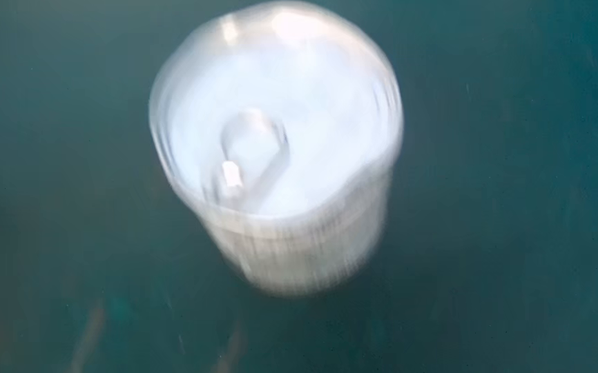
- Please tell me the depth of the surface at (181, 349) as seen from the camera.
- Approximately 7.1 inches
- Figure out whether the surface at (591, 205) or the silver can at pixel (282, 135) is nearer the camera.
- The silver can at pixel (282, 135)
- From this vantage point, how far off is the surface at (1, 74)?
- Approximately 9.8 inches
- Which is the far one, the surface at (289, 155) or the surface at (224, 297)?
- The surface at (224, 297)
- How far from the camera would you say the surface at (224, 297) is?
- Approximately 7.4 inches
